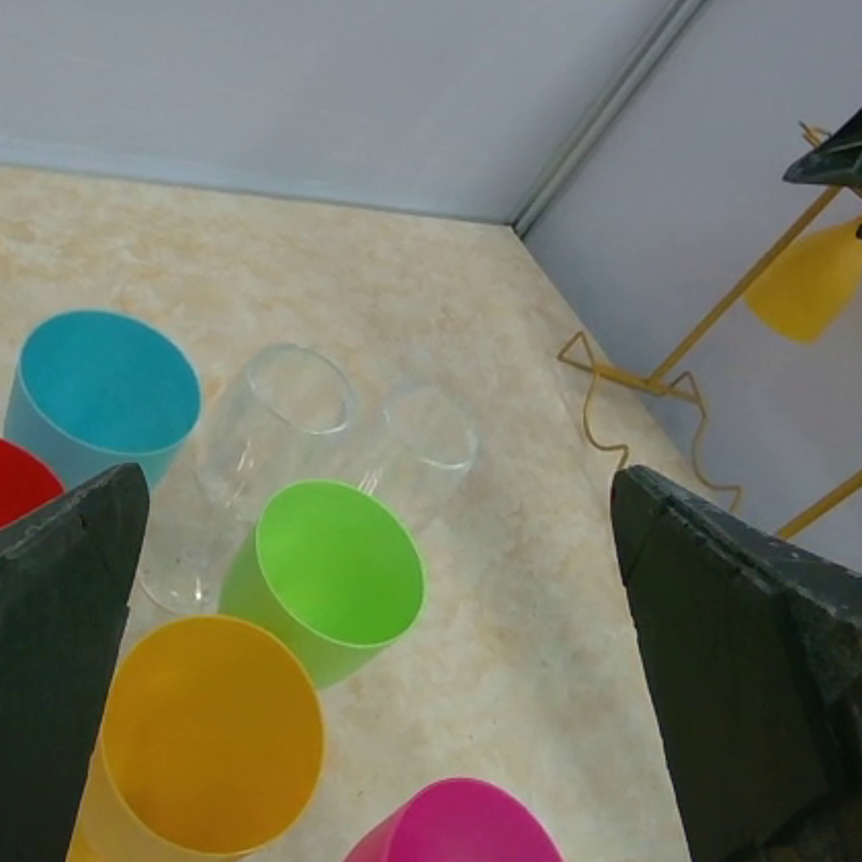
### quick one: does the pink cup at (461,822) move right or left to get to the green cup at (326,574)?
Left.

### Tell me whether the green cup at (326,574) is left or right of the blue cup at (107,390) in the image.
Right.

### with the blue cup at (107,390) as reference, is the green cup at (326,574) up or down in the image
Down.

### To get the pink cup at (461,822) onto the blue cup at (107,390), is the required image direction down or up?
Up.

